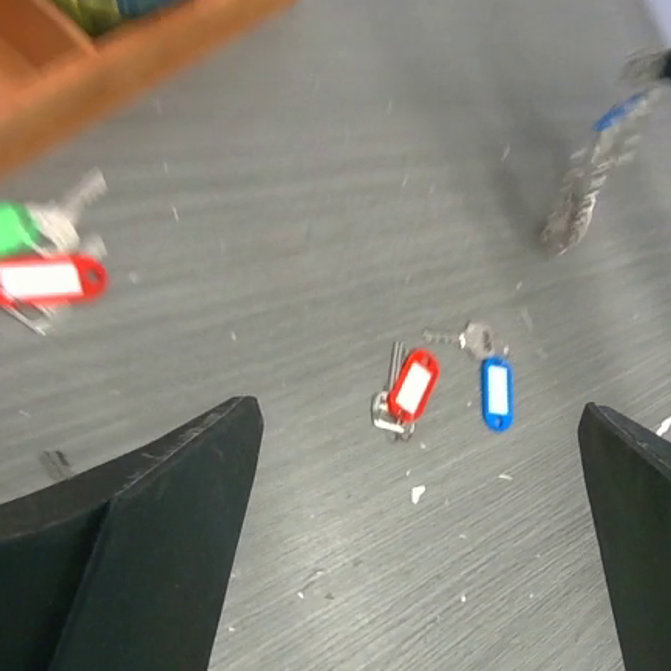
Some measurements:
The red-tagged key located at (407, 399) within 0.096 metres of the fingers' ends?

No.

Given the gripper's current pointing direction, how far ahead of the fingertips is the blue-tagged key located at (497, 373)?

0.153 metres.

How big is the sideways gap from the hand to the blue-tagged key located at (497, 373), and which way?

Right 0.047 metres.

